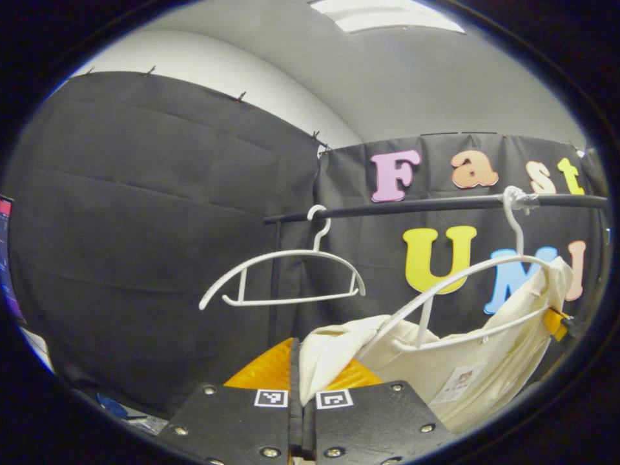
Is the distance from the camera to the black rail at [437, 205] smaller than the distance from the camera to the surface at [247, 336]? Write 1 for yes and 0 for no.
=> 1
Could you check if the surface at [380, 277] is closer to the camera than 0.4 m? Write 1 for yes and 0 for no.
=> 0
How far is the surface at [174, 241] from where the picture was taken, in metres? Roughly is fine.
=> 0.66
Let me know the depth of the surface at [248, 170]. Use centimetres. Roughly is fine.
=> 97
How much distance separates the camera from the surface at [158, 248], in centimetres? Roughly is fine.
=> 61
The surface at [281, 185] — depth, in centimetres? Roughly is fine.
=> 112
